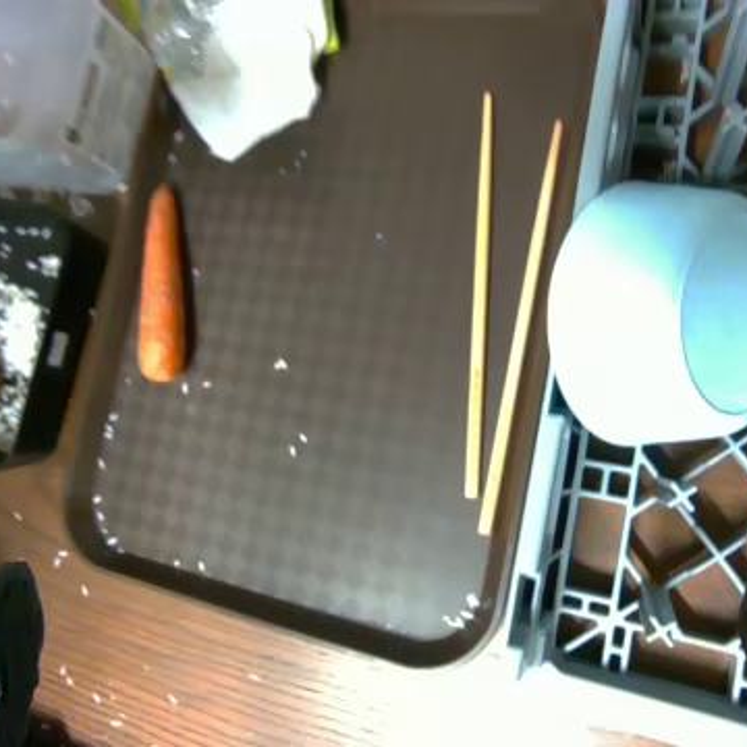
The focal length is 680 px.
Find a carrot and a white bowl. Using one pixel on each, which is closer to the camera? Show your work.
Carrot: pixel (160, 283), depth: about 43.7 cm
White bowl: pixel (671, 283), depth: about 24.6 cm
Comparison: 24.6 < 43.7
Closer to the camera: white bowl
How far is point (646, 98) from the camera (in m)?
0.367
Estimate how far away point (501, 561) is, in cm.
36.9
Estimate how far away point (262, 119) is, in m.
0.442
